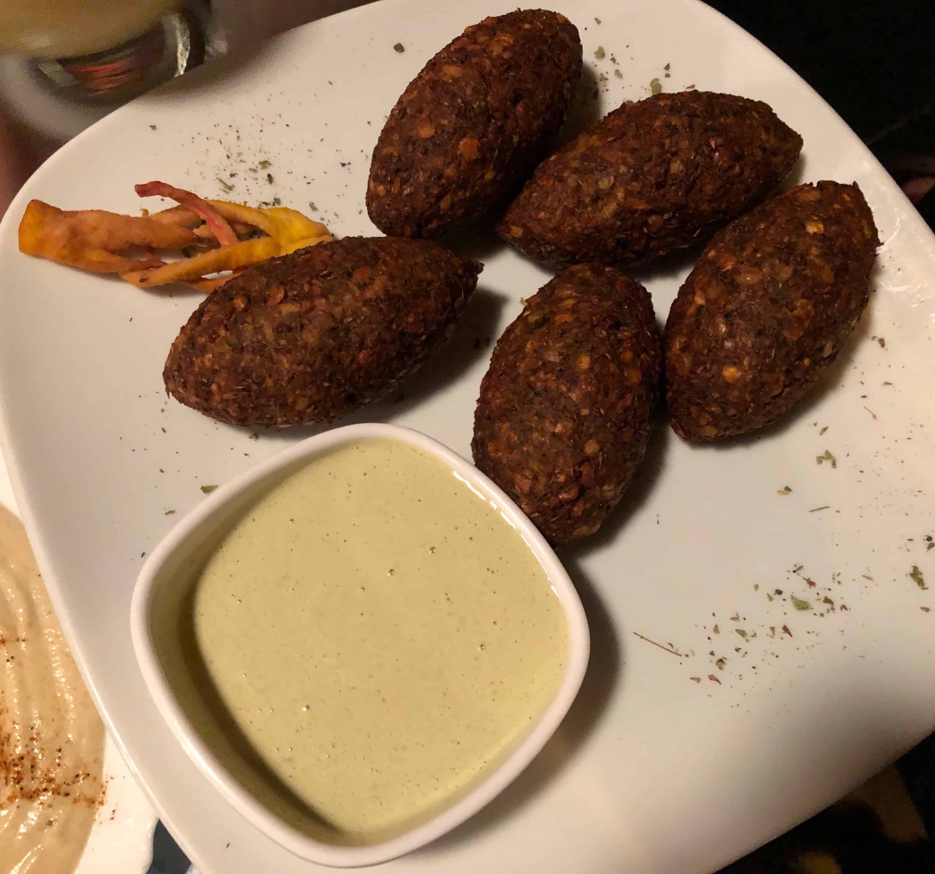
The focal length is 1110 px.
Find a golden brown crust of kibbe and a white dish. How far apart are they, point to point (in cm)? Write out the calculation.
Golden brown crust of kibbe: at (317, 330), depth ≈ 22.3 cm
White dish: at (224, 517), depth ≈ 22.0 cm
Offset across the image ≈ 4.1 cm
Depth offset = 22.3 − 22.0 = 0.3 cm
Distance = √(offset across the image² + depth offset²) = √(4.1² + 0.3²) = 4.1 cm
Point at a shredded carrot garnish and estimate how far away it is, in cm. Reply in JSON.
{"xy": [168, 233], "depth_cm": 24.6}
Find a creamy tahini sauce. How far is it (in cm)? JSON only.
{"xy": [378, 635], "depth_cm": 21.5}
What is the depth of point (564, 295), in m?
0.230
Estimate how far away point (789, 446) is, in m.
0.249
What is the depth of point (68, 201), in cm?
24.9
